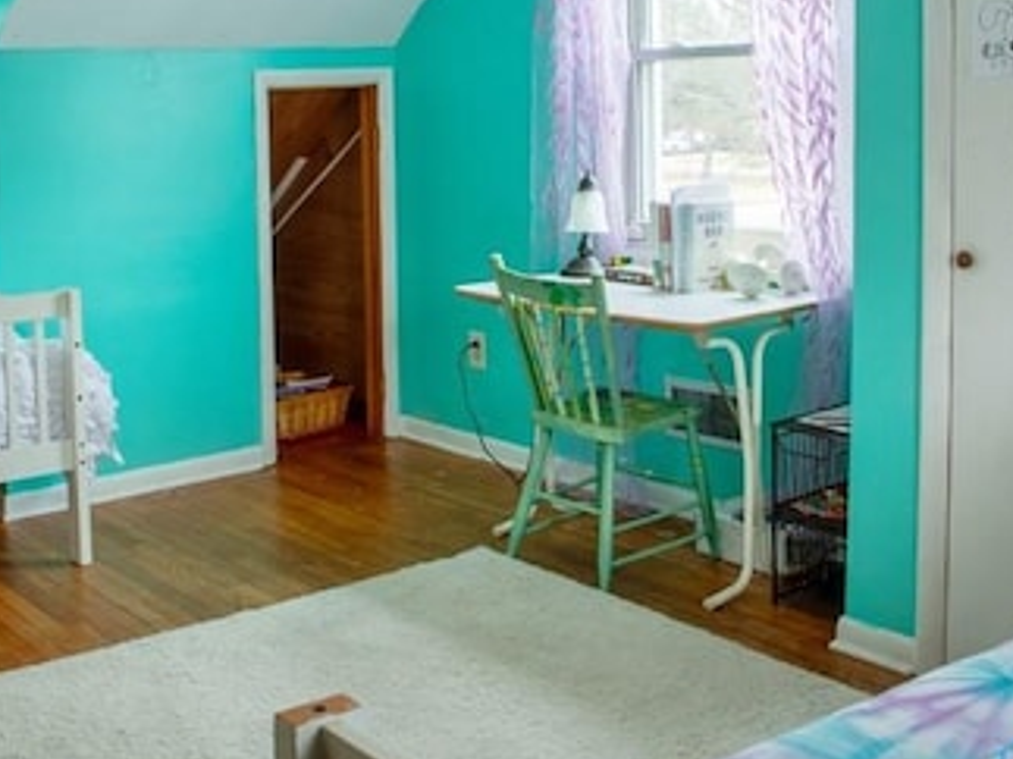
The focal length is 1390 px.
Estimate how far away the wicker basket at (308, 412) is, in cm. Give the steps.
Endpoints: (275, 410), (349, 410)
Actual size ≈ 29.9 cm
Size in pixels = 349 − 275 = 74 px
Depth = focal length × actual size ÷ size in pixels = 1390 × 29.9 ÷ 74 = 561.6 cm
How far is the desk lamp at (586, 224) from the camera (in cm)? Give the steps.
Endpoints: (589, 172), (584, 276)
Actual size ≈ 32.8 cm
Size in pixels = √((589 − 584)² + (276 − 172)²) = 104 px
Depth = focal length × actual size ÷ size in pixels = 1390 × 32.8 ÷ 104 = 438.4 cm
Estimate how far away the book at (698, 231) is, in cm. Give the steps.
Endpoints: (702, 183), (703, 289)
Actual size ≈ 30.7 cm
Size in pixels = √((703 − 702)² + (289 − 183)²) = 106 px
Depth = focal length × actual size ÷ size in pixels = 1390 × 30.7 ÷ 106 = 402.6 cm
